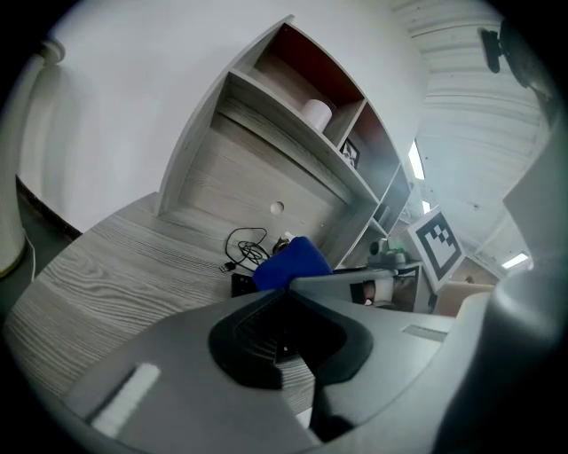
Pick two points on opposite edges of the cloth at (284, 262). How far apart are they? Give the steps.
Actual span: about 8.5 cm
Edge pixels: (254, 271), (319, 252)
Span in pixels = sqrt((319 - 254)^2 + (271 - 252)^2) = 68 px
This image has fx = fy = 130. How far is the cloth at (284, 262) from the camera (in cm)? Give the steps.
Depth = focal length * actual span / span in pixels = 130 * 8.5 / 68 = 16.2 cm
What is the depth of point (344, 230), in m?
0.56
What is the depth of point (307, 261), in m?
0.15
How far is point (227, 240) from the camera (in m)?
0.31
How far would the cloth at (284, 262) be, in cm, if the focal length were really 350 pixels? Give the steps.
Depth = focal length * actual span / span in pixels = 350 * 8.5 / 68 = 43.8 cm
